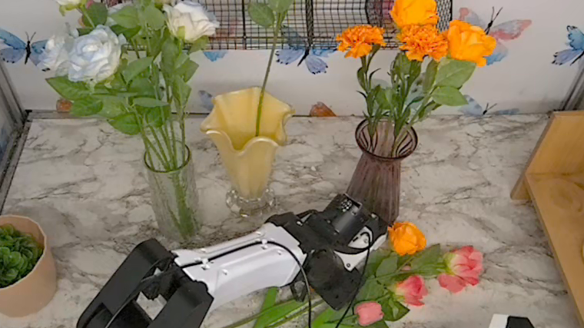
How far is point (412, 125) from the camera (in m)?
0.913
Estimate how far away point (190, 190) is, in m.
0.959
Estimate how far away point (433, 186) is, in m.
1.124
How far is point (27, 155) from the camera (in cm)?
117.1
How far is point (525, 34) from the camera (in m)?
1.116
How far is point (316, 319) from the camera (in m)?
0.923
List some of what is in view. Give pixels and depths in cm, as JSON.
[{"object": "small orange marigold flower", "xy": [356, 41], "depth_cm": 84.6}, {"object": "orange artificial flower", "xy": [469, 44], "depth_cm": 81.3}, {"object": "orange flower front", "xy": [418, 41], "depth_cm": 81.9}, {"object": "clear glass vase", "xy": [168, 164], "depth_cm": 94.6}]
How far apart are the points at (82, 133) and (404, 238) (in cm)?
68.6
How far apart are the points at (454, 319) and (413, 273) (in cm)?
9.8
